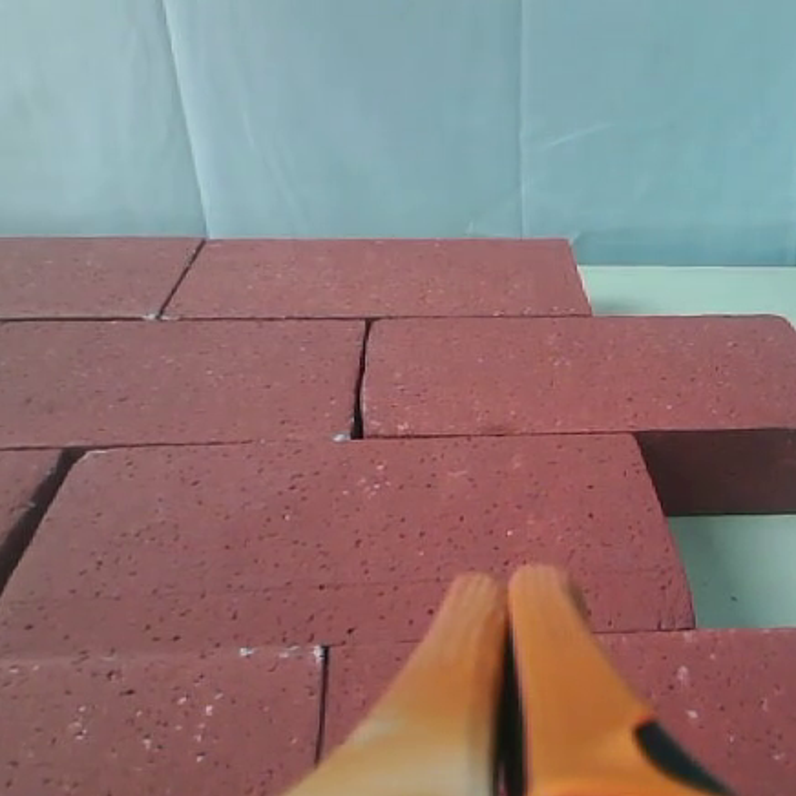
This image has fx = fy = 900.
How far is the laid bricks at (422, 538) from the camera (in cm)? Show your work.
Physical span ≈ 23.4 cm
Edges: (23, 556), (667, 527)
Span in the image = √((667 − 23)² + (556 − 527)²) = 645 px
Distance = focal length × physical span ÷ span in the image = 900 × 23.4 ÷ 645 = 32.7 cm
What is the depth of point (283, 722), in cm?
26.3
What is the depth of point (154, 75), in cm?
63.6
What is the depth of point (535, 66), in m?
0.640
